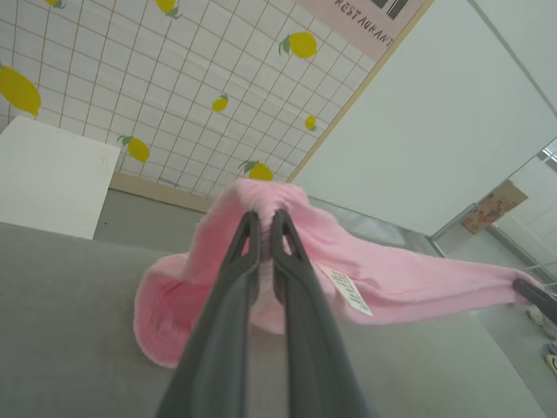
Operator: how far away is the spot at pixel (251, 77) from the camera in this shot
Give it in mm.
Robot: Approx. 605 mm
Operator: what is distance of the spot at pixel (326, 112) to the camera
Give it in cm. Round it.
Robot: Approx. 72 cm
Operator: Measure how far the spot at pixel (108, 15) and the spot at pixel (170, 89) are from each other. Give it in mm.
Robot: Approx. 165 mm
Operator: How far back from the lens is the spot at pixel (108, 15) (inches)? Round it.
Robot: Approx. 18 in
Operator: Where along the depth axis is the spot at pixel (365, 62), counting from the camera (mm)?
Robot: Approx. 649 mm
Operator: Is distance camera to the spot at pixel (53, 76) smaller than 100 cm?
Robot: Yes
